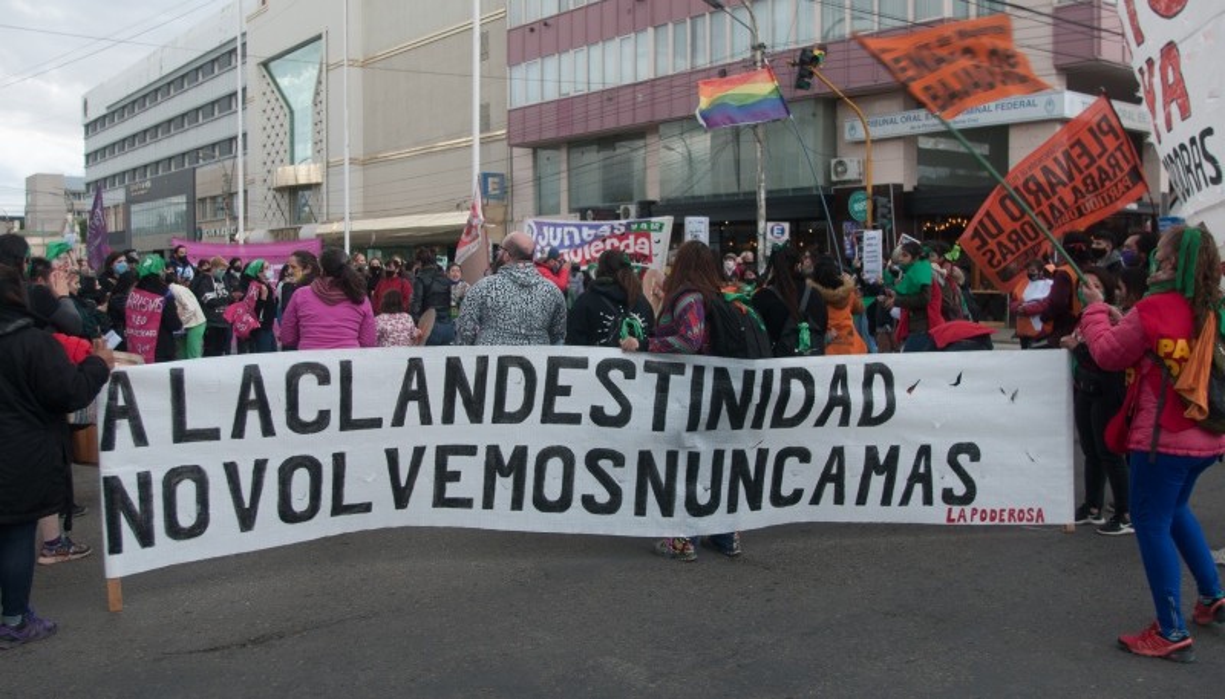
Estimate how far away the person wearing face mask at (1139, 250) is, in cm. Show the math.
Edges: (1141, 231), (1141, 269)
Real span ≈ 23.8 cm
Apparent span = 269 − 231 = 38 px
Focal length ≈ 1040 px
Depth = focal length × real span ÷ apparent span = 1040 × 23.8 ÷ 38 = 651.4 cm
